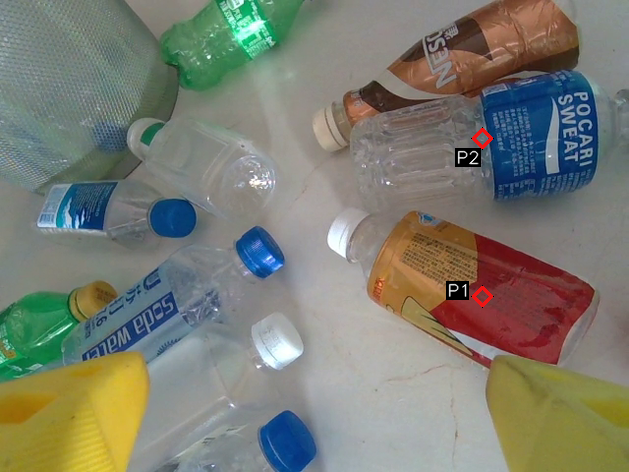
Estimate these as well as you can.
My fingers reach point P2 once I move eight centimetres to the right, three centimetres up and thirteen centimetres forward.
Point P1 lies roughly ten centimetres from the fingertips.
